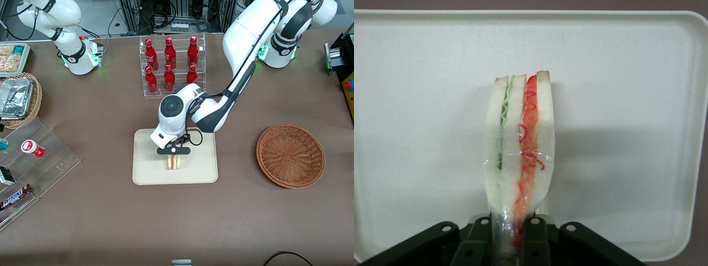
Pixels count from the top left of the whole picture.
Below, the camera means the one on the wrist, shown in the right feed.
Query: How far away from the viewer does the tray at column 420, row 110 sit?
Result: 0.218 m
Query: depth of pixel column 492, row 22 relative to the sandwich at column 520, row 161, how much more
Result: 0.076 m
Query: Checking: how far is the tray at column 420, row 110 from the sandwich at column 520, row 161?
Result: 0.144 m
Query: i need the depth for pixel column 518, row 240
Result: 0.112 m
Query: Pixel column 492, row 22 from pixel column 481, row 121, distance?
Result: 0.096 m
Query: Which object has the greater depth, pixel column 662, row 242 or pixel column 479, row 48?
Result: pixel column 662, row 242
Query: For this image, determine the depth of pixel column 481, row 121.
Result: 0.221 m
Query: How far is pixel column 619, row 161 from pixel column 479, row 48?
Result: 0.185 m
